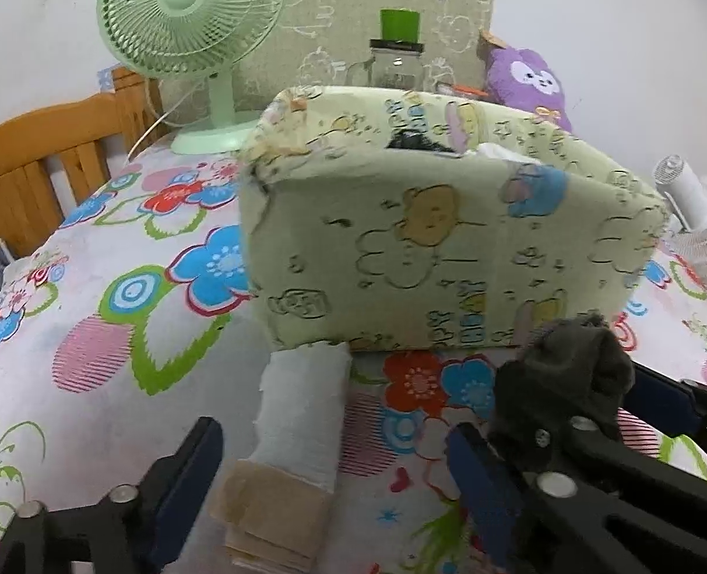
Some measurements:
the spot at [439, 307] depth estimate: 14.9 centimeters.
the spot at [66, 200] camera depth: 58.0 centimeters.
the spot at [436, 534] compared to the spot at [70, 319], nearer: The spot at [436, 534].
